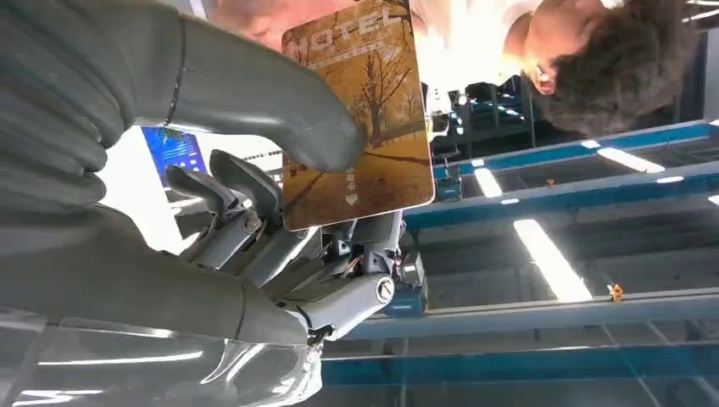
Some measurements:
- Give me the range from the camera to pixel (x=597, y=64). Answer in mm.
- Roughly 614 mm.
- Give me the range from the camera to pixel (x=639, y=94). Answer in mm.
- Roughly 592 mm.
- Give me the range from the camera to pixel (x=604, y=64). Answer in mm.
- Roughly 606 mm.
- Give me the range from the camera to pixel (x=658, y=39). Answer in mm.
- Roughly 566 mm.
- Give me the range from the camera to pixel (x=638, y=96). Answer in mm.
- Roughly 595 mm.
